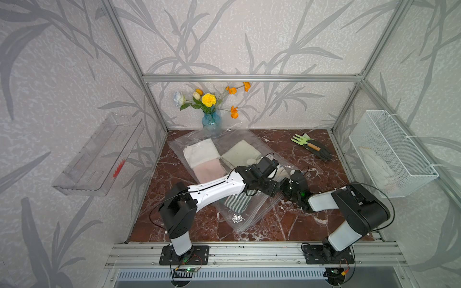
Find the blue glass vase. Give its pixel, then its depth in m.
(210, 121), 1.128 m
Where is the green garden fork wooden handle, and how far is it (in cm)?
(310, 145), 111.7 cm
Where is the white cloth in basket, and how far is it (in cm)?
(385, 179), 73.9 cm
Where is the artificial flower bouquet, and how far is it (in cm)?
(208, 102), 92.3 cm
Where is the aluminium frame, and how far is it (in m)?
(361, 81), 0.956 m
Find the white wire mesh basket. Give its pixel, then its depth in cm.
(402, 170), 60.9 cm
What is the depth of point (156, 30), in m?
0.803
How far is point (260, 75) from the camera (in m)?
0.974
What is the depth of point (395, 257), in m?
0.746
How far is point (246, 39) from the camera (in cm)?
83.8
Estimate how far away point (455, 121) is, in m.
0.569
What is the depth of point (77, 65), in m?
0.611
